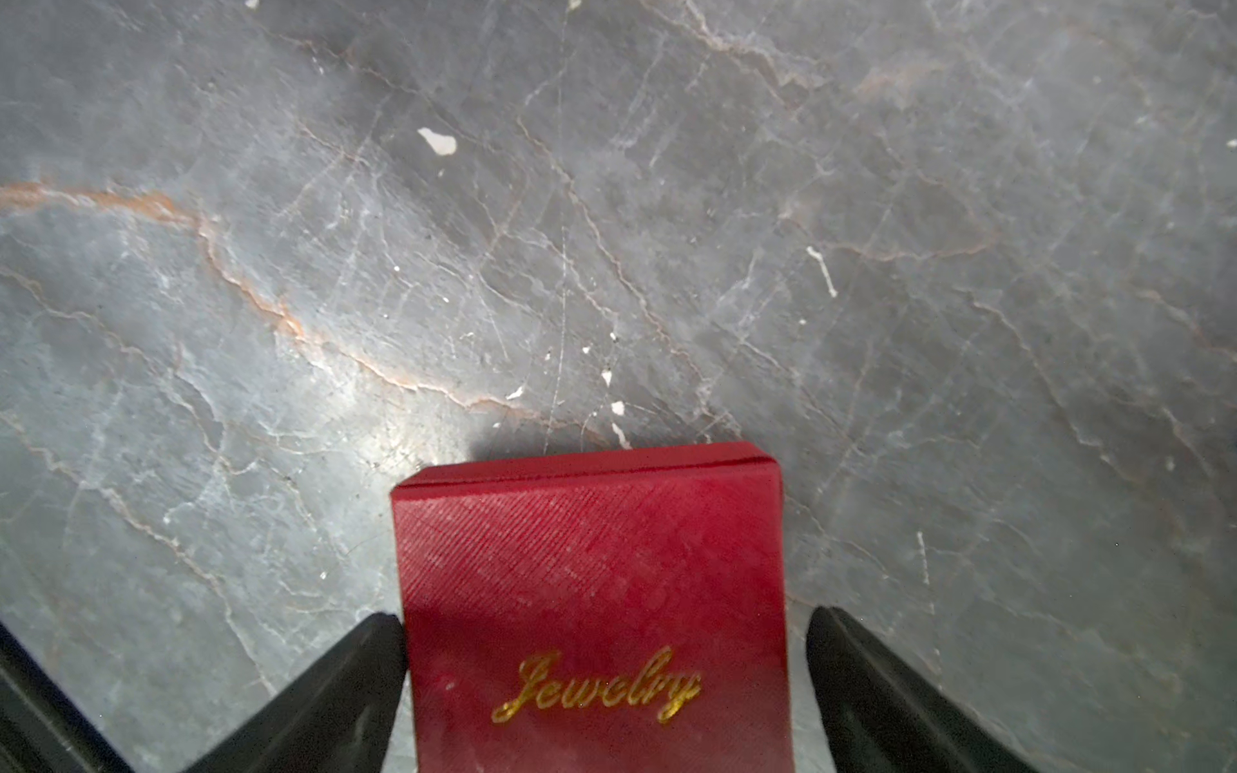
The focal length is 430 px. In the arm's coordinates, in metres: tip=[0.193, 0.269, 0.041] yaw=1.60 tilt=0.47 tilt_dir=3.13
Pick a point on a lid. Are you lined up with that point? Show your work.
Lid: pixel (587, 537)
Spot straight below the gripper: (609, 631)
Offset right in the picture ~ -0.004 m
Offset up in the picture ~ 0.020 m
Picture right, in the arm's axes = (cos(yaw), sin(yaw)) = (cos(1.60), sin(1.60)) = (-0.029, 1.000)
Picture up, in the arm's axes = (-sin(yaw), cos(yaw)) = (-1.000, -0.029)
Move = offset right * picture right + offset up * picture up = -0.004 * (-0.029, 1.000) + 0.020 * (-1.000, -0.029) = (-0.020, -0.005) m
Target = tip + move = (0.193, 0.269) + (-0.020, -0.005) = (0.173, 0.264) m
Distance to move = sqrt((-0.020)**2 + (-0.005)**2) = 0.021 m
Lined up (within 0.02 m)? 0.021 >= 0.02, so no
